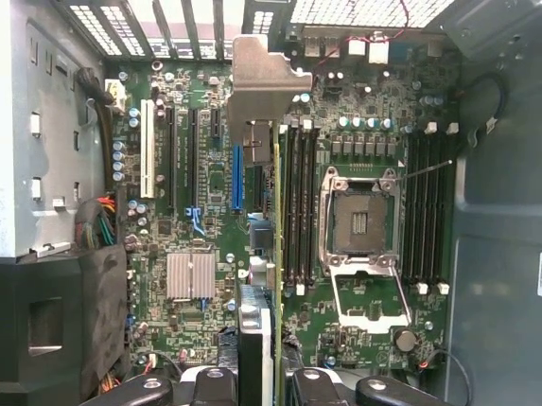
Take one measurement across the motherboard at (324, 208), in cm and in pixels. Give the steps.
Physical span ≈ 30.6 cm
Edge pixels: (126, 208), (451, 208)
Apparent span = 451 - 126 = 325 px
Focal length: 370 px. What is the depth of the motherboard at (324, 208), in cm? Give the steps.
Distance = focal length · physical span / apparent span = 370 · 30.6 / 325 = 34.8 cm
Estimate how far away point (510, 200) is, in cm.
28.8
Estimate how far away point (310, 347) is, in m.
0.361
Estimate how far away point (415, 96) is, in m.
0.345
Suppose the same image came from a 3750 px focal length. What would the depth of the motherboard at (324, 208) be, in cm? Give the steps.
Distance = focal length · physical span / apparent span = 3750 · 30.6 / 325 = 353.1 cm
